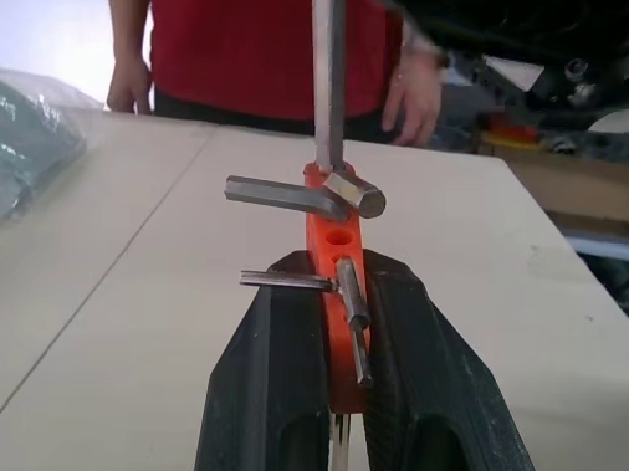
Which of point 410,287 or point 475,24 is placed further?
point 475,24

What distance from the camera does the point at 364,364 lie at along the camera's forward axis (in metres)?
0.07

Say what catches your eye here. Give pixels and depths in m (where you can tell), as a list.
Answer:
- orange hex key holder (335, 225): 0.084 m
- loose hex key (321, 52)

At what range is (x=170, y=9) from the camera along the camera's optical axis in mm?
637

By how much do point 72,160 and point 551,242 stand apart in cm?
46.4

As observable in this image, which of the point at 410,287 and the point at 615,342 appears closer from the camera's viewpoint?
the point at 410,287

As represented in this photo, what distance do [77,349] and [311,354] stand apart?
250mm

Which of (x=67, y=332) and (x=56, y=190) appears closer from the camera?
(x=67, y=332)

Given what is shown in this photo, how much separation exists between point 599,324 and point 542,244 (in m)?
0.11

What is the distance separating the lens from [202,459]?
5.7 centimetres

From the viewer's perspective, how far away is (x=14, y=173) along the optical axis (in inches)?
14.66

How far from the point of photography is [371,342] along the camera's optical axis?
0.07m

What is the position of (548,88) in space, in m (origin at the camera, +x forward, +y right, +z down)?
(0.118, 0.055, -0.035)

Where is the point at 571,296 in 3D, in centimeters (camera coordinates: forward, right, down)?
(38.7, 19.7, 4.7)

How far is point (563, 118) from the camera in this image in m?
0.12

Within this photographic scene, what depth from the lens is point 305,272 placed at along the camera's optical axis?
8.4cm

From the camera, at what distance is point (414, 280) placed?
0.08 metres
